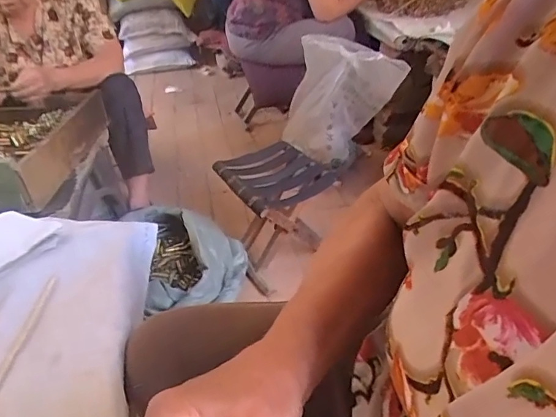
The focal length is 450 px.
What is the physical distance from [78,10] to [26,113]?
336 millimetres

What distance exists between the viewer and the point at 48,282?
511 mm

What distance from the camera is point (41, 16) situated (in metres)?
1.25

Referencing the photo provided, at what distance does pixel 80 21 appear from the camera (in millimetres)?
1298

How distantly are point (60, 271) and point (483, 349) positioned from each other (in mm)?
469

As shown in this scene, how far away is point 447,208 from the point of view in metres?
0.25

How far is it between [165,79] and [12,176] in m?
2.08

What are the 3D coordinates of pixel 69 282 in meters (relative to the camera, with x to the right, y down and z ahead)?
(-0.237, 0.084, 0.511)

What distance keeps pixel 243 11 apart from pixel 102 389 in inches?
69.32

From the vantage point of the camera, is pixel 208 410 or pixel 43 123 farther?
pixel 43 123

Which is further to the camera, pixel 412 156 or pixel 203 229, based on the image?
pixel 203 229

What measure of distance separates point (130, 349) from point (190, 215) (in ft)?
2.61

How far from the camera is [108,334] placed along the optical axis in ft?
1.45

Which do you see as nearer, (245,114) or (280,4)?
(280,4)

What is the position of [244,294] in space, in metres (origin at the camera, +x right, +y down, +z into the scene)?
(-0.093, 0.235, 1.239)

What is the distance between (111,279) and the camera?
1.699 ft

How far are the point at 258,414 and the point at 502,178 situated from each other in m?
0.17

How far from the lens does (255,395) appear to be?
23.8 centimetres

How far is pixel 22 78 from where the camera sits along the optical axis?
113.3 cm

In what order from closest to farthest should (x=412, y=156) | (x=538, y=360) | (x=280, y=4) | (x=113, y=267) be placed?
(x=538, y=360) < (x=412, y=156) < (x=113, y=267) < (x=280, y=4)

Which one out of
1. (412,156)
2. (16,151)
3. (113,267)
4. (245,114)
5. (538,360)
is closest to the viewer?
(538,360)

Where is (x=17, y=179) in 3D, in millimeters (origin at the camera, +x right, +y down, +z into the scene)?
(-496, -55, 856)

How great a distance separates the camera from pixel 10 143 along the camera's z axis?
43.81 inches
